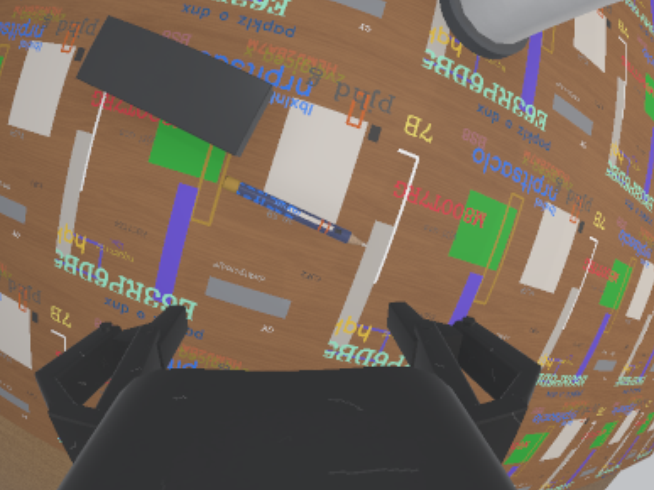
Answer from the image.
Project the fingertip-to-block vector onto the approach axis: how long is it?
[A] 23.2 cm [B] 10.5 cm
[B]
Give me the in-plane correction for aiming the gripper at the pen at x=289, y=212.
0.2 cm to the right, then 2.0 cm up.
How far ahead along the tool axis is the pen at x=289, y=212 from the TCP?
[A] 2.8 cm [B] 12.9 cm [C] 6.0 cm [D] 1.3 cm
[B]
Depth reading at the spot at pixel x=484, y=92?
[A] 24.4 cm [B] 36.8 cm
[A]
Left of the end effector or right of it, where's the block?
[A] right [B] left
[B]
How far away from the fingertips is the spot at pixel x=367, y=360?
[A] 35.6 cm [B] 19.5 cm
[B]
